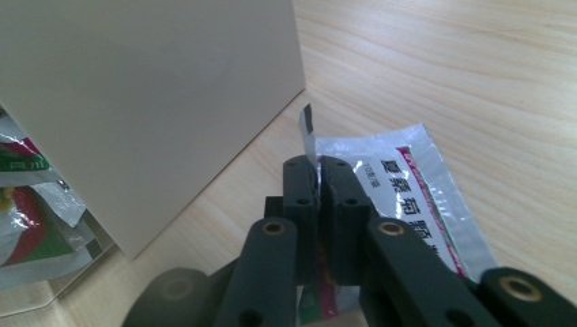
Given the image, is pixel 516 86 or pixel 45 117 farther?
pixel 516 86

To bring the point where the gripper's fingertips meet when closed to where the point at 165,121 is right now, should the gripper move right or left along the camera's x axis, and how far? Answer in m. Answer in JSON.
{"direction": "left", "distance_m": 0.055}

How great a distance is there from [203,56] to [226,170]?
0.058 meters

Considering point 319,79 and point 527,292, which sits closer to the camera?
point 527,292

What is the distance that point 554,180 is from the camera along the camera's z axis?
0.117 metres

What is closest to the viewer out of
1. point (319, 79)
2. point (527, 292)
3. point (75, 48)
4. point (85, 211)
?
point (527, 292)

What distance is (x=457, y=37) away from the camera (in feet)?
0.575

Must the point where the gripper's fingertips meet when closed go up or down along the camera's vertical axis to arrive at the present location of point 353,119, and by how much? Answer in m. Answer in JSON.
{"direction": "up", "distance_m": 0.029}

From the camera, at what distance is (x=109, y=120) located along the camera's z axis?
9.4cm

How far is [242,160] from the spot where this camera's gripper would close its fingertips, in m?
0.051

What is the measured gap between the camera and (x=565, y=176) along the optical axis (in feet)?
0.385

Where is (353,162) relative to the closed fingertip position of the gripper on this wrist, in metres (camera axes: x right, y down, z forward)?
(0.019, -0.007, 0.016)

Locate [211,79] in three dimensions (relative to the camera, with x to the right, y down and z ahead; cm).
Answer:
(-3.1, -3.3, 11.8)

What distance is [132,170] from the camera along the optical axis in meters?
0.109

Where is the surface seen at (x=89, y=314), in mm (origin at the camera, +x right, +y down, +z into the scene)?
(-82, 62, 121)

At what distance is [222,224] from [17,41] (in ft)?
0.300

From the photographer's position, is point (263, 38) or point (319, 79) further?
point (319, 79)

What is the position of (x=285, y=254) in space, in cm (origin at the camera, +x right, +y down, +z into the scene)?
(-0.1, 1.9, 6.1)

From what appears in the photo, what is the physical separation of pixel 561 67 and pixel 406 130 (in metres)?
0.086

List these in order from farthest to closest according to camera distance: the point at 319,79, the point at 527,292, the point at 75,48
the point at 319,79 > the point at 75,48 > the point at 527,292

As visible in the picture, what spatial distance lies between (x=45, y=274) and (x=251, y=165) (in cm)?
9.4

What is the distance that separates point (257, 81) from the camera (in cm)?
13.9

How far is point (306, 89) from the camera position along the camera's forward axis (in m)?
0.174

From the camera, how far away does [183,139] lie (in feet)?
0.396

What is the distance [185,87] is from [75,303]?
103 millimetres

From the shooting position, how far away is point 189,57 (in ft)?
0.349

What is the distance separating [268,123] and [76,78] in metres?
0.093
